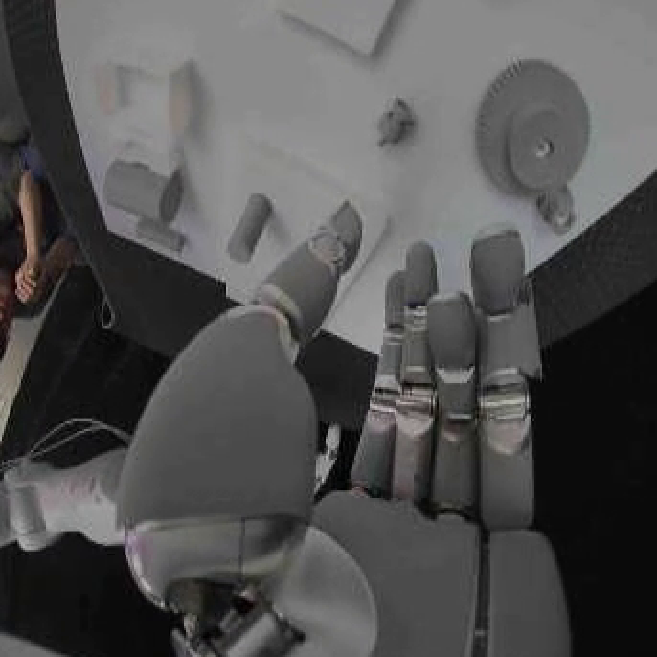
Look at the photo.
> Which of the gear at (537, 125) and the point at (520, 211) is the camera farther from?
point at (520, 211)
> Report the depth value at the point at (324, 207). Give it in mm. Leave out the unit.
164
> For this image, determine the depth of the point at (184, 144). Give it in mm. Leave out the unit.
157
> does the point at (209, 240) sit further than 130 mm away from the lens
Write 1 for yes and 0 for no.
1
